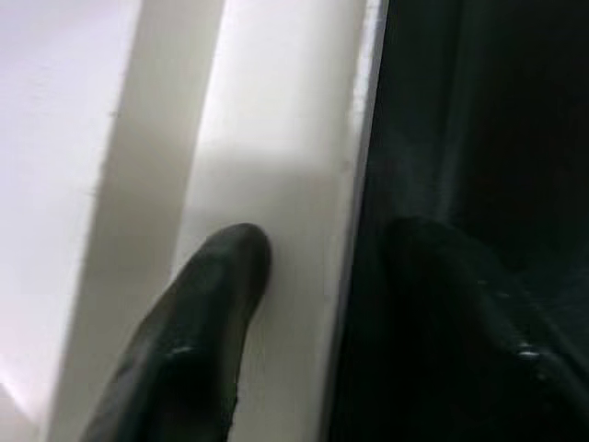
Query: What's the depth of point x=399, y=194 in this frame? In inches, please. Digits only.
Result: 4.2
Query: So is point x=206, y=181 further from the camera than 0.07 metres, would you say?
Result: yep
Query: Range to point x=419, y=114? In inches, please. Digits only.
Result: 4.4
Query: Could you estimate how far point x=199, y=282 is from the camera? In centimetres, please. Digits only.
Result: 6.8
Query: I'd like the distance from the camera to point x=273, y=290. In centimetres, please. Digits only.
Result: 10.4
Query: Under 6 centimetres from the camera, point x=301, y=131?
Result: nope
